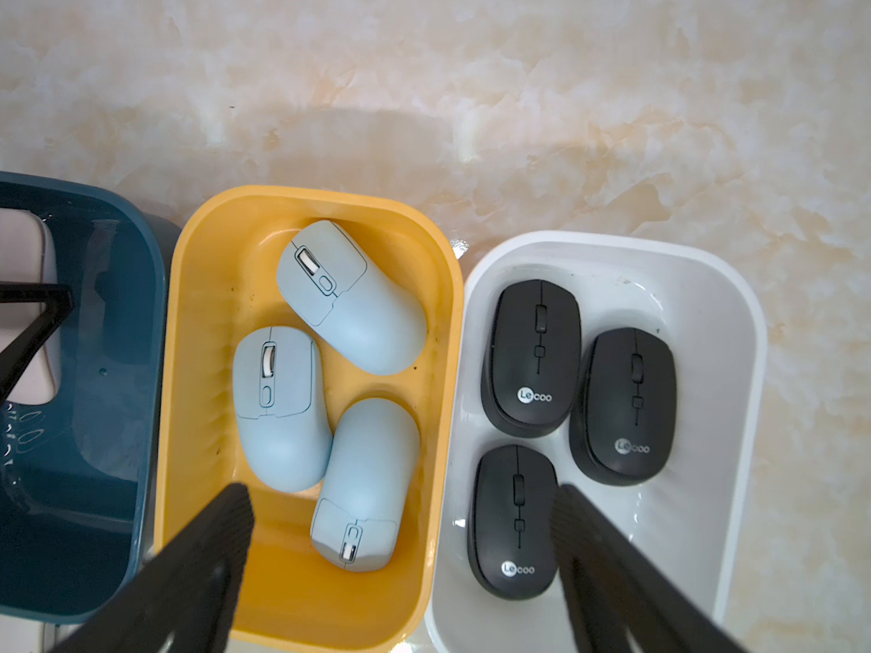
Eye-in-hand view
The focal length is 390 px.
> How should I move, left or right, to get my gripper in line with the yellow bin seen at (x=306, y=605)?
left
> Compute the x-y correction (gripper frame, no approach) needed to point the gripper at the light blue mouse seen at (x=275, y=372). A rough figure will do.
0.08 m left, 0.07 m down
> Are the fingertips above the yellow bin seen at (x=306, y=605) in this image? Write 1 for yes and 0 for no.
1
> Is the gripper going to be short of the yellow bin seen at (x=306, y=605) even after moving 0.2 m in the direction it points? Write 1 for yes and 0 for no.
0
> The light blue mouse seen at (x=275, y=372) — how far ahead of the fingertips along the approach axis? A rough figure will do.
~0.14 m
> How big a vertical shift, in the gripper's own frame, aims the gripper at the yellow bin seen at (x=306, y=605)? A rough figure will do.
0.19 m down
